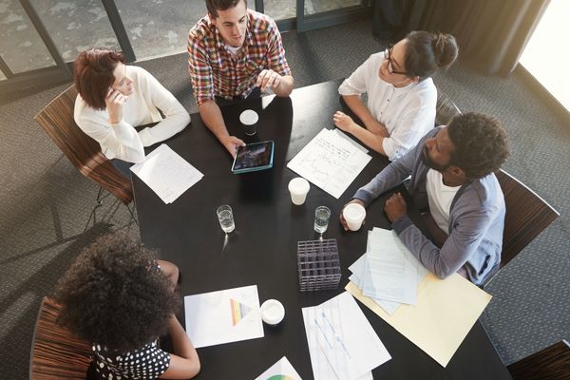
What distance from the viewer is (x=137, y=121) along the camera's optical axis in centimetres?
210

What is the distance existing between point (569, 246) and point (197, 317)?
237 centimetres

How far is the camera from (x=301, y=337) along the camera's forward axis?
52.0 inches

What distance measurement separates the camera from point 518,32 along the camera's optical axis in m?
3.01

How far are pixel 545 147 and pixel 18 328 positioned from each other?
3.77 meters

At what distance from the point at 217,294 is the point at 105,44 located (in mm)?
3088

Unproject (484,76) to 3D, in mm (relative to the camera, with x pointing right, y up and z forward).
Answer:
(1763, 1006, 3334)

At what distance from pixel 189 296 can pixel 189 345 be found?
0.62 feet

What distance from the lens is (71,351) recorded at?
1328 mm

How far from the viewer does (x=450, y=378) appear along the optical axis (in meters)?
1.24

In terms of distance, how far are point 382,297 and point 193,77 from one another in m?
1.49

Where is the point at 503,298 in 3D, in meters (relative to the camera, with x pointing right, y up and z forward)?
(1.30, -0.64, 2.23)

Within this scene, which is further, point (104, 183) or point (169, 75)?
point (169, 75)

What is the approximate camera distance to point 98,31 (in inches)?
140

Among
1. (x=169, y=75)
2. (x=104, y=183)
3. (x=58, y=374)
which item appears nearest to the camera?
(x=58, y=374)

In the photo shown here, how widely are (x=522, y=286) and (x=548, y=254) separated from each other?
31 cm

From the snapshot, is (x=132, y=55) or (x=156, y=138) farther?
(x=132, y=55)

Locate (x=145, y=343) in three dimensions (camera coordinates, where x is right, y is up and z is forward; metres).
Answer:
(-0.44, -0.48, 1.18)

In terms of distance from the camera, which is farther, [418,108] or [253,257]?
[418,108]

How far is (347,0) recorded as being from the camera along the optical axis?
3.74m

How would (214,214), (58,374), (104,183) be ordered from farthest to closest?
(104,183) → (214,214) → (58,374)

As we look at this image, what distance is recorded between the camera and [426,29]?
350cm

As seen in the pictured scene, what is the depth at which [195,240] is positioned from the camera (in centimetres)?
155
